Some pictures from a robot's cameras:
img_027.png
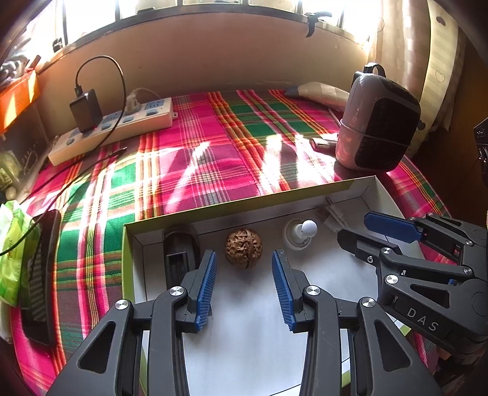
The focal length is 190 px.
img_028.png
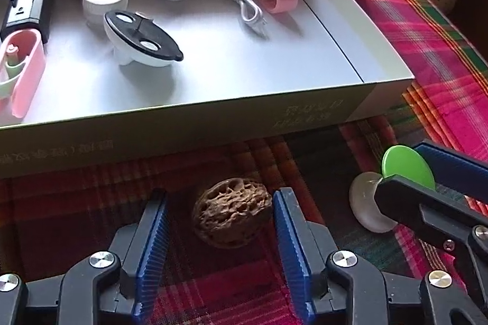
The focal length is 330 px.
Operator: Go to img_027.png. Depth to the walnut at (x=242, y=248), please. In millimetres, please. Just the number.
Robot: 125
